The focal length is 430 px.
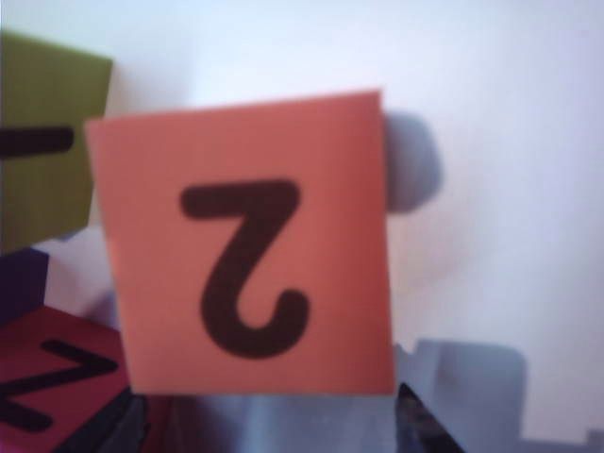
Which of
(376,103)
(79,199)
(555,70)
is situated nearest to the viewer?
(376,103)

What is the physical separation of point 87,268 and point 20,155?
0.163 ft

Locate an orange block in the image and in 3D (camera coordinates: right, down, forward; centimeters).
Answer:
(246,245), at (-1.1, 0.3, 7.2)

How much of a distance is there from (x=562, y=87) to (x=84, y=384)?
142mm

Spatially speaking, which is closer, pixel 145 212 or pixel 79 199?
pixel 145 212

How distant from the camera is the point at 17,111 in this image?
94 millimetres

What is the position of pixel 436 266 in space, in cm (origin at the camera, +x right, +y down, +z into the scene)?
(3.5, 1.1, 11.9)

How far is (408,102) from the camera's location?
11.1 cm

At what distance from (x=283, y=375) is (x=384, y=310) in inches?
0.85

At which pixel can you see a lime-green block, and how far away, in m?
(42,141), 0.103 m

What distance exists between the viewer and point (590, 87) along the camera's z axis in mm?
103

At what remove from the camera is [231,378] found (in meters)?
0.08

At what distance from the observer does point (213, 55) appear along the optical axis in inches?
4.59

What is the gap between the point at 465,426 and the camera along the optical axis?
128 mm

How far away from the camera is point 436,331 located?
0.405ft

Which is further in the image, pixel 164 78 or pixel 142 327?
pixel 164 78

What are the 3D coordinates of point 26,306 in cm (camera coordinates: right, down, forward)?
(-8.8, 2.4, 13.3)

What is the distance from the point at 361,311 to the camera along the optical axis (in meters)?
0.07
